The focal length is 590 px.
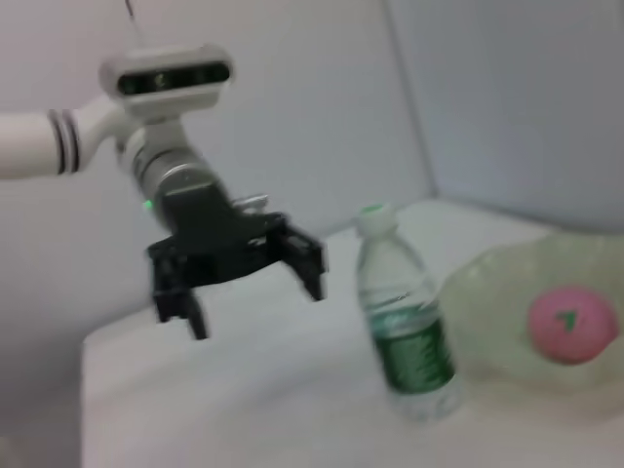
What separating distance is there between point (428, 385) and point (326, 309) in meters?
0.262

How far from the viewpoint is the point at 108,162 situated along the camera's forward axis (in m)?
0.812

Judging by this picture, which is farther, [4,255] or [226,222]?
[4,255]

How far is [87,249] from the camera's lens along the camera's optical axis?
0.829m

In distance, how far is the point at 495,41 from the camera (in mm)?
723

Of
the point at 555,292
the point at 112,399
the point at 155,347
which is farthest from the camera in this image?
the point at 155,347

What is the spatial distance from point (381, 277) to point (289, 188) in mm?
498

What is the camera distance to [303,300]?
74.4 centimetres

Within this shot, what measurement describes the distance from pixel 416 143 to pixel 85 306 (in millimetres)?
570

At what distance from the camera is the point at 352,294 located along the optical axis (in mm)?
721

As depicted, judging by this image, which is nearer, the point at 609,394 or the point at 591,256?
the point at 609,394

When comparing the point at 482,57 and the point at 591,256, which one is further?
the point at 482,57

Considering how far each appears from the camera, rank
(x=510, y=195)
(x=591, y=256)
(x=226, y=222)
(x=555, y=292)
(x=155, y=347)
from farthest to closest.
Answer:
(x=510, y=195) → (x=155, y=347) → (x=591, y=256) → (x=555, y=292) → (x=226, y=222)

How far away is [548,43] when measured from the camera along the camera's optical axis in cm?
65.0

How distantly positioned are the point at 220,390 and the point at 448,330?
242 millimetres

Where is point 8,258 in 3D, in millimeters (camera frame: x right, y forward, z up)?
(-413, 793, -31)

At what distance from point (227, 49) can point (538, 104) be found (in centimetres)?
42.1

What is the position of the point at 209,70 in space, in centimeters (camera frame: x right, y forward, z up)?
(-7.8, 42.2, 11.7)

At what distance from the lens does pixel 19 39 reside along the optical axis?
740 mm

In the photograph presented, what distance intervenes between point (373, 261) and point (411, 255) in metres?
0.029

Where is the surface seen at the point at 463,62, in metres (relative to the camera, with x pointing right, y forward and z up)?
(0.193, 0.793, 0.230)

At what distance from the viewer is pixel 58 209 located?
0.803 meters

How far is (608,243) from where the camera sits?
55.9cm
